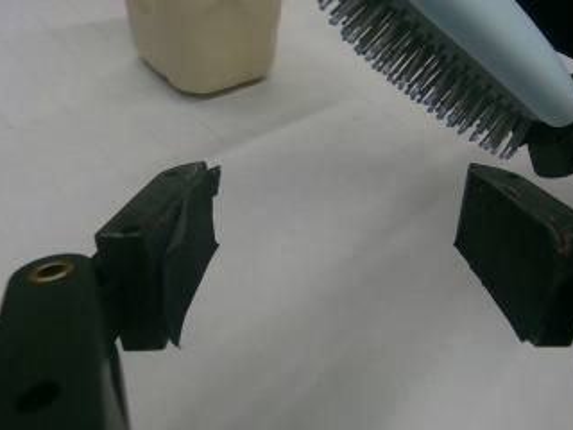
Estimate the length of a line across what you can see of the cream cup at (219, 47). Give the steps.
Physical size ≈ 9.3 cm
Endpoints: (136, 47), (274, 47)
Apparent size = 274 - 136 = 138 px
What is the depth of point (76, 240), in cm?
17.8
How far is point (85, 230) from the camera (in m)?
0.182
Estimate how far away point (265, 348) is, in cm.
16.2
